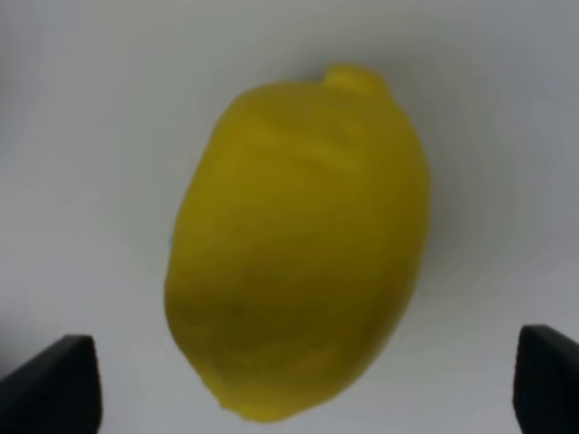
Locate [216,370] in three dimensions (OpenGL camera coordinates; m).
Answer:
(-0.016, -0.033, -0.123)

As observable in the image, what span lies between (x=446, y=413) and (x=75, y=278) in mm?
127

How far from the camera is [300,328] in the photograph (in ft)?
0.383

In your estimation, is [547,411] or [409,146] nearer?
[547,411]

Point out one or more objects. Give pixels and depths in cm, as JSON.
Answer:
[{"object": "lemon", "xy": [295, 244], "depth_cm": 11.5}]

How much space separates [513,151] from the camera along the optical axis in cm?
15.8

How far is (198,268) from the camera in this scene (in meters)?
0.121

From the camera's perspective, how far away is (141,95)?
0.556 ft

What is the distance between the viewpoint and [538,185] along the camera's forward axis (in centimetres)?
15.8

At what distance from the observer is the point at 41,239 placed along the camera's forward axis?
18.0 cm

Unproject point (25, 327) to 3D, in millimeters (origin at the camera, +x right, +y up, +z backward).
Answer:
(-88, -36, -186)

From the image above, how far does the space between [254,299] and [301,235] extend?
0.017m

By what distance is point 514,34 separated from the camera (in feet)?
0.505

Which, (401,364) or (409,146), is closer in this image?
(409,146)

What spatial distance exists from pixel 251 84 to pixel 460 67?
61mm

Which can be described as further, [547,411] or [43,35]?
[43,35]

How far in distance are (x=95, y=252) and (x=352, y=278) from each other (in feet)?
0.325

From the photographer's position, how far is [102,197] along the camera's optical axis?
0.576 feet
